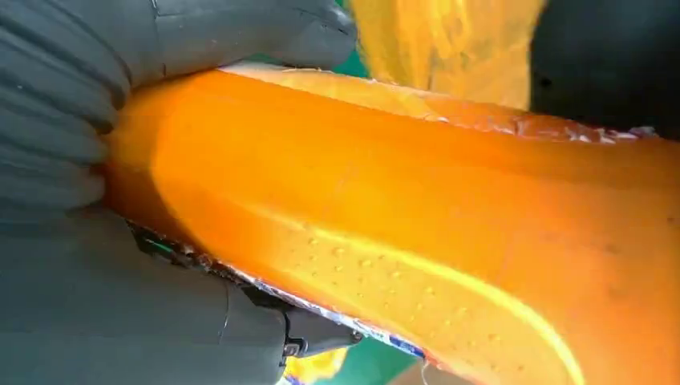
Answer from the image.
Tell me the distance from the viewpoint to pixel 321,365. Use inches. Digits only. -> 15.6
